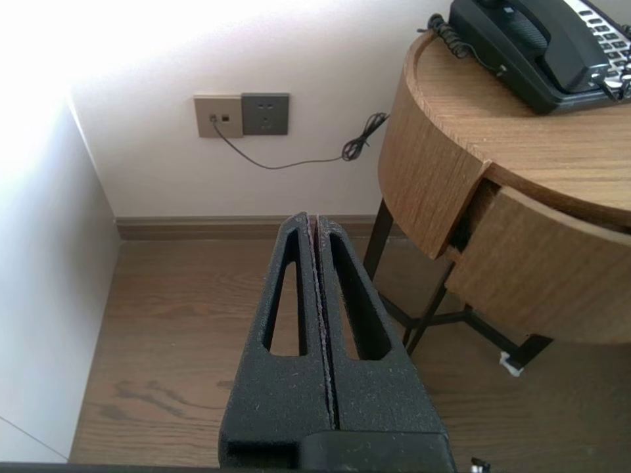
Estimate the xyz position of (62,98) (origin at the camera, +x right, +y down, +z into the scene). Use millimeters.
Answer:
(-430, -235, 682)

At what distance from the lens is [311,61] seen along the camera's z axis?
0.711 metres

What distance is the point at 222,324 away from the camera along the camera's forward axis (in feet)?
2.879

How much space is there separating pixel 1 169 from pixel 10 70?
138 millimetres

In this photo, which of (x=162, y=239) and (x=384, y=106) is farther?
(x=162, y=239)

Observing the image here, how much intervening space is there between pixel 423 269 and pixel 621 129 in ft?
2.006

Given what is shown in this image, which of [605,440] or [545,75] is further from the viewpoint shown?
[605,440]

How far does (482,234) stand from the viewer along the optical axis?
17.39 inches

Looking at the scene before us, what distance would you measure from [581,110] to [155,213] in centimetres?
81.7

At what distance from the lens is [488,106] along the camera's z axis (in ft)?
1.542

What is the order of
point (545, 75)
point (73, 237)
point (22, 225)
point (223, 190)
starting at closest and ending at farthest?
point (545, 75) < point (22, 225) < point (73, 237) < point (223, 190)

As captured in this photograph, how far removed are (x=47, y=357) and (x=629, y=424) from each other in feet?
3.384

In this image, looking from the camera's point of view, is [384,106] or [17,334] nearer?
[17,334]

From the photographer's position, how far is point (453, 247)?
489mm

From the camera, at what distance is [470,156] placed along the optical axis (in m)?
0.407

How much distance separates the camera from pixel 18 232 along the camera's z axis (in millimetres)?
552

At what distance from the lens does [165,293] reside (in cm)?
91.1

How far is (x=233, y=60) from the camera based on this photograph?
2.275 ft

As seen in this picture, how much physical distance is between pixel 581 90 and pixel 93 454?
87.0 centimetres

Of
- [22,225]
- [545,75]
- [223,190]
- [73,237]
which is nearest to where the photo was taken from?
[545,75]

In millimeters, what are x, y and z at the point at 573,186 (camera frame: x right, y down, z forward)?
(226, -44, 397)

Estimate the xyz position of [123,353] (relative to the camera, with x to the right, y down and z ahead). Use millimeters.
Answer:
(-385, 233, 807)

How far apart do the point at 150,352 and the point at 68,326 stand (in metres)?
0.170
